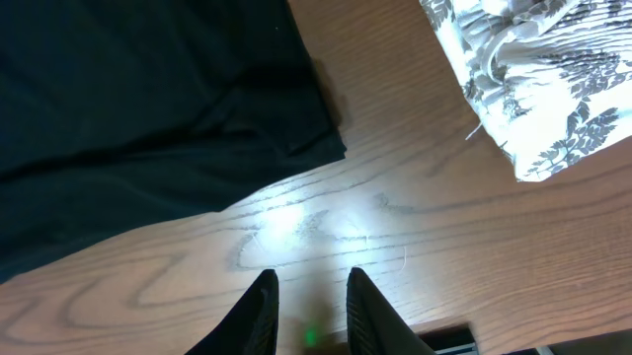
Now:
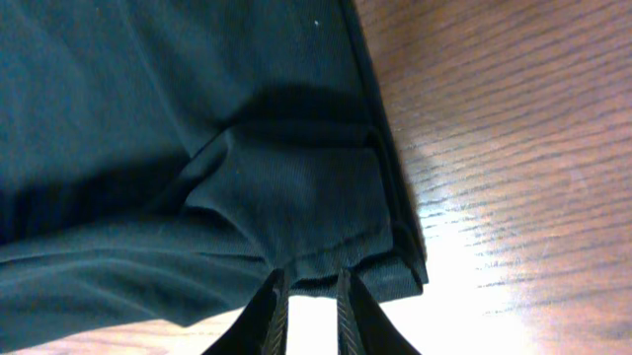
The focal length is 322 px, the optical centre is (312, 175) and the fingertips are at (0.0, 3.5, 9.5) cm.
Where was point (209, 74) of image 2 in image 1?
[220, 58]
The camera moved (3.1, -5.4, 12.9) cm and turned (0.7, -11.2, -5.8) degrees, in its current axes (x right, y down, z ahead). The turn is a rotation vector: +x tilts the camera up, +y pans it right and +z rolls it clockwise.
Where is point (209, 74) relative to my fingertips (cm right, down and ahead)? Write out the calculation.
In image 1: (220, 58)
Lens distortion: small
Without the rotation = (220, 58) rotated by (-0.7, 11.2, 5.8) degrees = (297, 61)
Parallax in x = 297 − 209 = 88 px
Pixels from centre = 297 − 312 = -15 px
Depth = (focal length × move right − pixels from centre × move ahead) ÷ parallax = (322 × 3.1 − (-15) × 12.9) ÷ 88 = (998.2 − (-193.5)) ÷ 88 = 1191.7 ÷ 88 = 13.5 cm
Right of the camera = (x − centre x) × depth ÷ focal length = (209 − 312) × 13.5 ÷ 322 = -4.3 cm
Down from the camera = (y − centre y) × depth ÷ focal length = (74 − 175) × 13.5 ÷ 322 = -4.2 cm
From the fingertips = (right, down, depth) − fingertips = (-4.3, -4.2, 13.5) − (0.0, 3.5, 9.5) = (-4.3, -7.7, 4.0) cm
Would closing now pinch that exact spot? no
